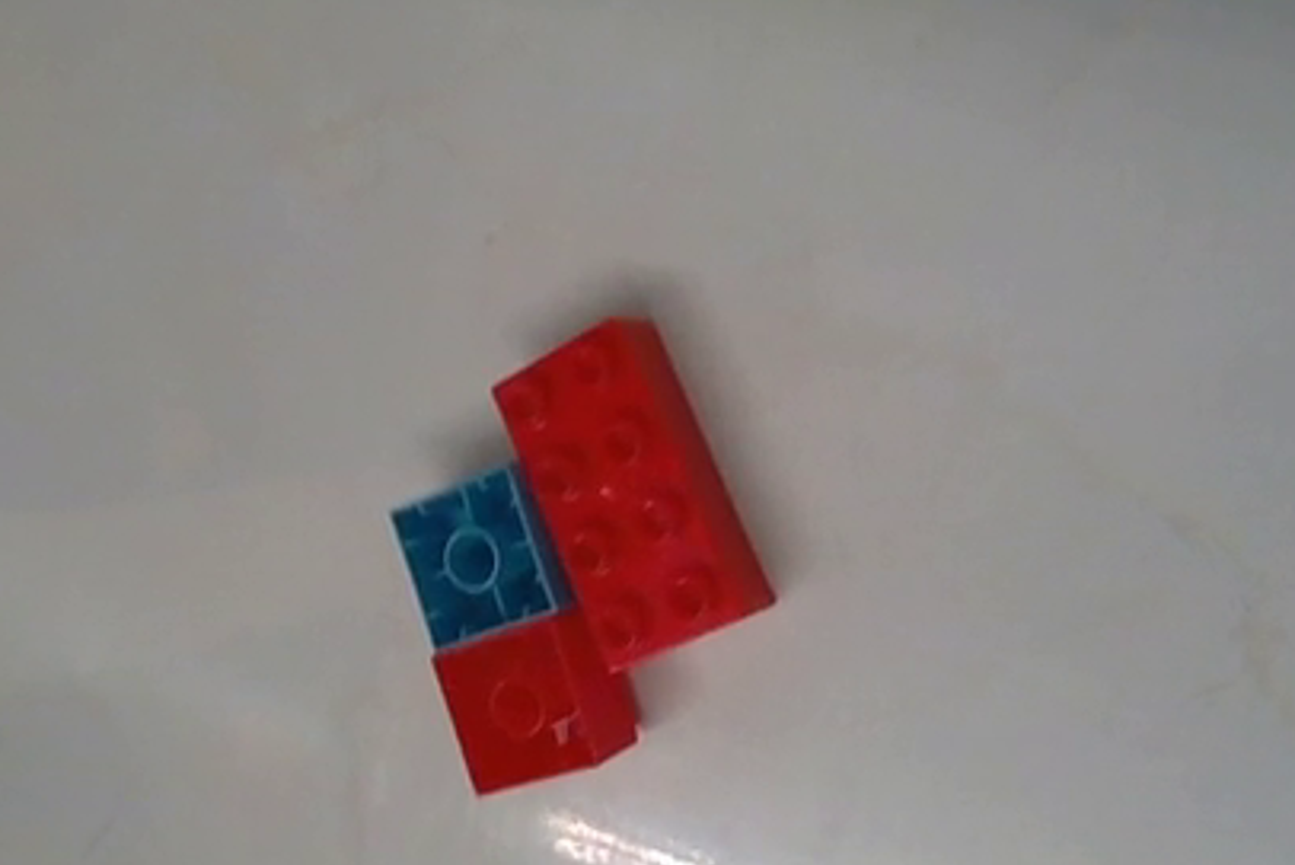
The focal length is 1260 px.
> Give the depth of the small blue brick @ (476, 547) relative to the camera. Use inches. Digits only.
10.3
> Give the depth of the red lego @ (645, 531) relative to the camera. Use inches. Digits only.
9.6
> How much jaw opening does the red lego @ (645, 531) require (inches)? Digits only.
1.4
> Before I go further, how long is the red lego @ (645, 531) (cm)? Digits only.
6.2
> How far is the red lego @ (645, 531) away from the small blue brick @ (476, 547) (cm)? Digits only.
3.8
